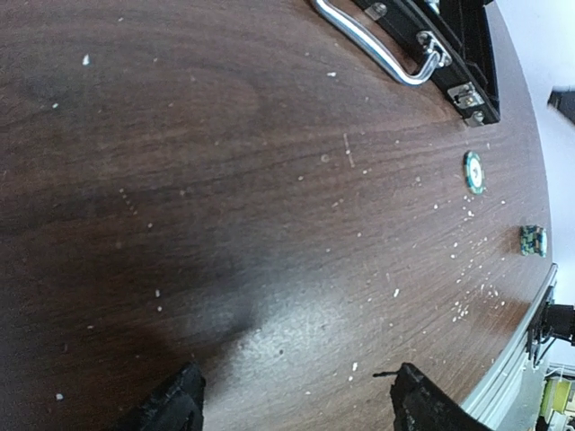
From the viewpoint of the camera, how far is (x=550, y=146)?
0.491 meters

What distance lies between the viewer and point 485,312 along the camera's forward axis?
0.255 meters

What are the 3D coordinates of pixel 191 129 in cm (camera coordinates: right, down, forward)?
(-4.0, -3.7, 11.0)

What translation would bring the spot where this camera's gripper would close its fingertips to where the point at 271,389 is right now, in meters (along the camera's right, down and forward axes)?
(-0.012, 0.022, 0.031)

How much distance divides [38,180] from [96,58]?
5.1cm

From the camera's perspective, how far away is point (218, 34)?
0.116 meters

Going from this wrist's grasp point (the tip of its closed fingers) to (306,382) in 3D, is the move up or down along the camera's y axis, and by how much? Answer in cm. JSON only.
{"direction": "down", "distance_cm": 2.4}

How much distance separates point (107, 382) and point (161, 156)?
0.286 ft

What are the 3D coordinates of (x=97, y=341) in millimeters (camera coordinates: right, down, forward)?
(-70, 42, 86)

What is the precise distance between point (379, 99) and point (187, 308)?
0.158m

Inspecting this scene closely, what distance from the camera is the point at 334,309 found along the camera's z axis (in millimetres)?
145

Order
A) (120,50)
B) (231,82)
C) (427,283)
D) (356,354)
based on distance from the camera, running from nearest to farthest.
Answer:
(120,50), (231,82), (356,354), (427,283)

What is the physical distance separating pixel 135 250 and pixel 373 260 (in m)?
0.119

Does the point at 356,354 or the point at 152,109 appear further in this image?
the point at 356,354

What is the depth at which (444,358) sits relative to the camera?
207 millimetres

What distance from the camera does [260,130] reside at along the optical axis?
4.98 inches

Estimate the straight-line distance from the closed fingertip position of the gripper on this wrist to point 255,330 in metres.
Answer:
0.034

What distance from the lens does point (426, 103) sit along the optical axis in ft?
0.670

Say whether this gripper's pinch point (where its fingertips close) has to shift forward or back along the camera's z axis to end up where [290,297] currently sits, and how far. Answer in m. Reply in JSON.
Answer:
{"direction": "forward", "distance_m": 0.038}

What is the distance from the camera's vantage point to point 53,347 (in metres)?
0.077

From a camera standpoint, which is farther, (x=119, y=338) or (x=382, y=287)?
(x=382, y=287)

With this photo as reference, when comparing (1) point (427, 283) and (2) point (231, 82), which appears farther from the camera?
(1) point (427, 283)

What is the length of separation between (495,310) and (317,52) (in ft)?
1.002

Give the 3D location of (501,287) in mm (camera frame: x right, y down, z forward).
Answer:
(233, 71, 282)

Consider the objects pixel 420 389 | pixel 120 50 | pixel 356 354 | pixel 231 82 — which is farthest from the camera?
pixel 356 354

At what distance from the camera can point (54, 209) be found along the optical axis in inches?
3.18
